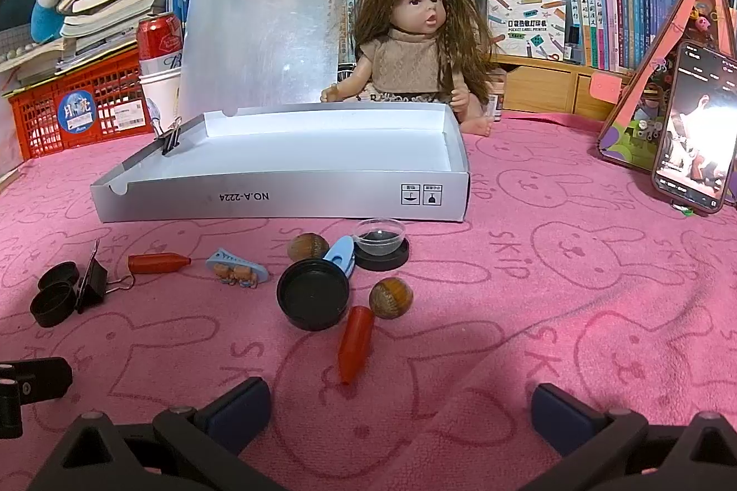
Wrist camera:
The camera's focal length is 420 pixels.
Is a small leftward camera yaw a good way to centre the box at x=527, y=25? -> no
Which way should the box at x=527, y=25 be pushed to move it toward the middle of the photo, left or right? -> left
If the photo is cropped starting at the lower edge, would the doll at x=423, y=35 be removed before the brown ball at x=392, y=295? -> no
